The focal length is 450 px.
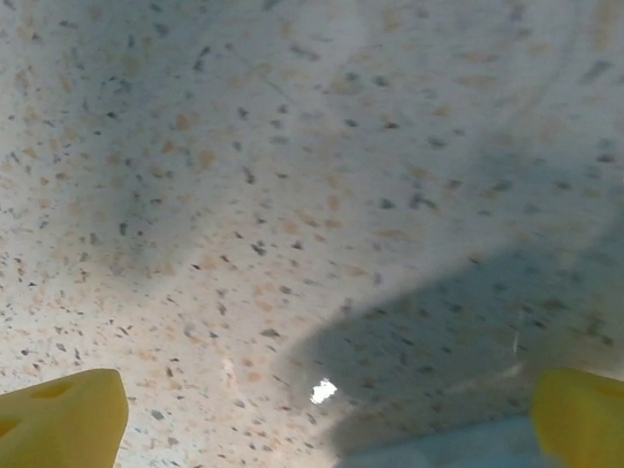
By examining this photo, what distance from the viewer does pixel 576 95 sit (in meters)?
0.075

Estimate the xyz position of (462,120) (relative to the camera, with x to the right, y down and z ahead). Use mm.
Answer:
(27, -21, 81)

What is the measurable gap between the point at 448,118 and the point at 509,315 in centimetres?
4.4

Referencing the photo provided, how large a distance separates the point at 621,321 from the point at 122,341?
11.9 cm

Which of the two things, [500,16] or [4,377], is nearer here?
[500,16]

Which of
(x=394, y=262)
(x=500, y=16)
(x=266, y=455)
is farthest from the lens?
(x=266, y=455)

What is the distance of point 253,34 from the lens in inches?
3.28

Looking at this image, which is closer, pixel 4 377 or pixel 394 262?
pixel 394 262

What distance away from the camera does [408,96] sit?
3.21 inches

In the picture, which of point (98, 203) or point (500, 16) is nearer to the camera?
point (500, 16)

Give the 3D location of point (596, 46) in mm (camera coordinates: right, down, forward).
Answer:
(47, -31, 71)

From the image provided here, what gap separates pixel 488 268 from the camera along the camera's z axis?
0.298ft

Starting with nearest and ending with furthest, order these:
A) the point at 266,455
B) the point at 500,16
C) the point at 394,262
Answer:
1. the point at 500,16
2. the point at 394,262
3. the point at 266,455

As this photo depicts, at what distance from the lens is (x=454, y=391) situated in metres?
0.105

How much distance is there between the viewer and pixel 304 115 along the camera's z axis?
87 mm

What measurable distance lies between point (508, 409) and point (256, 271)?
0.066 meters

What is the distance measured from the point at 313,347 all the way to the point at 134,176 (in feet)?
0.189

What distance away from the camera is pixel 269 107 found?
0.088 metres

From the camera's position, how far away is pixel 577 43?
0.072 m

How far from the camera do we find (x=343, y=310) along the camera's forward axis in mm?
103

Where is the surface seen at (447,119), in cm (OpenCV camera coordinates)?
(2.5, -2.1, 8.1)

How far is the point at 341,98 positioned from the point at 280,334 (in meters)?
0.058
